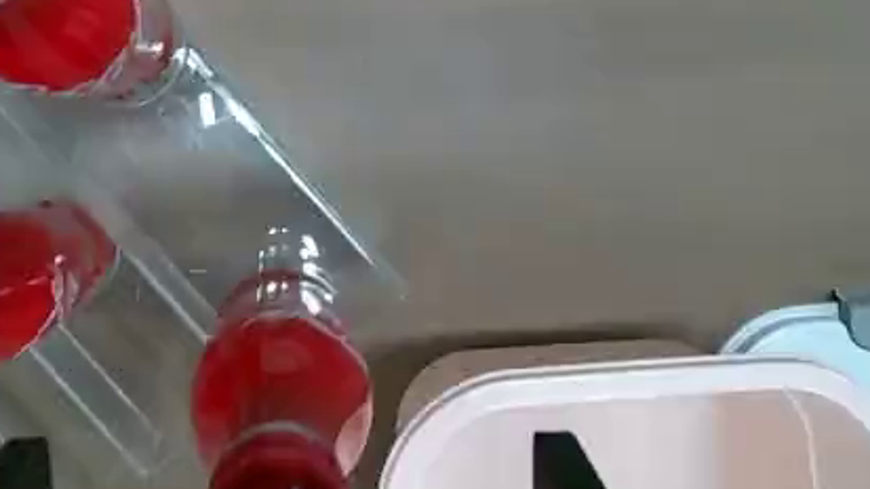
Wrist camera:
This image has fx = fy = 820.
fingertip-to-Coca-Cola bottle at pixel (277, 428) distance (inches): 0.7
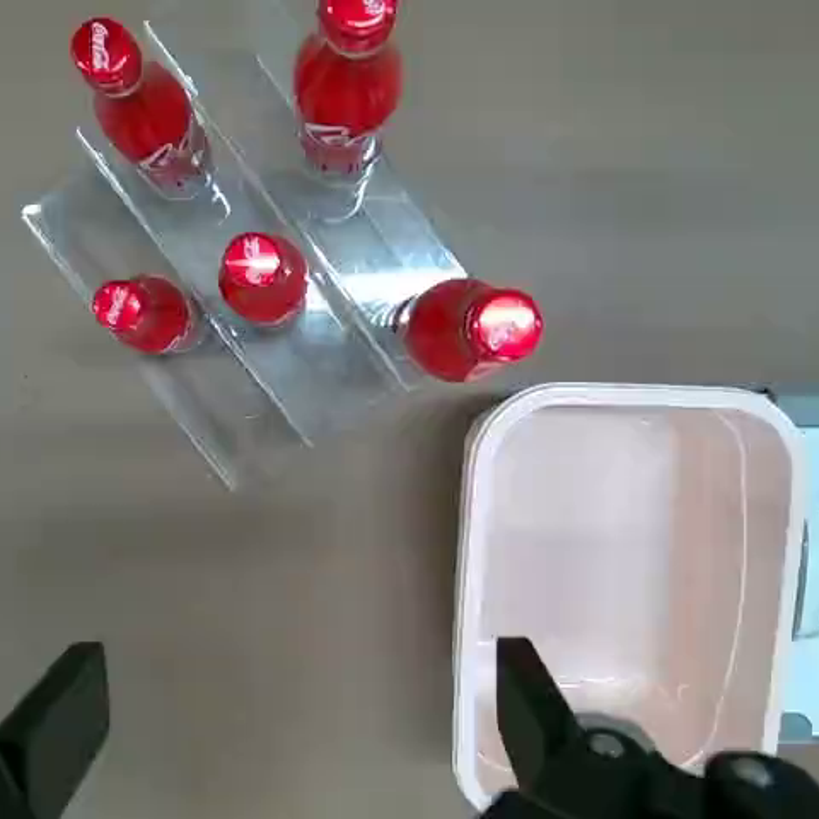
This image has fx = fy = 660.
fingertip-to-pink basket at pixel (471, 563) distance (inches): 12.5
